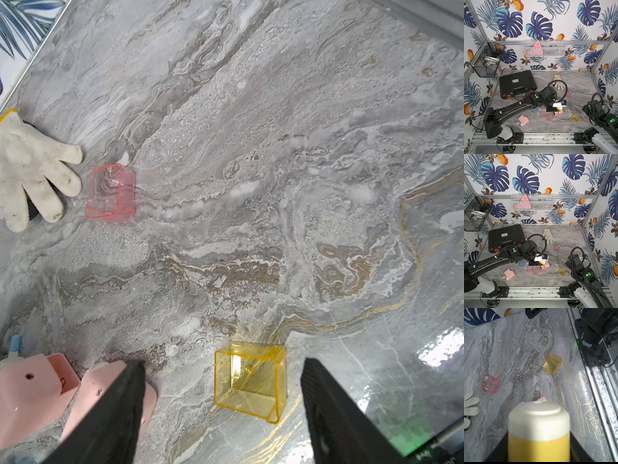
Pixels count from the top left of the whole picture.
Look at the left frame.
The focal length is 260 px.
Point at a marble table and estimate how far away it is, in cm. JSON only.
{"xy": [347, 201], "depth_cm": 24.0}
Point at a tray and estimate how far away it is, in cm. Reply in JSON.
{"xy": [250, 381], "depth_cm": 25.2}
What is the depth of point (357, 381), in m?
0.218
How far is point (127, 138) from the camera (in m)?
0.359
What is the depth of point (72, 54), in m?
0.437
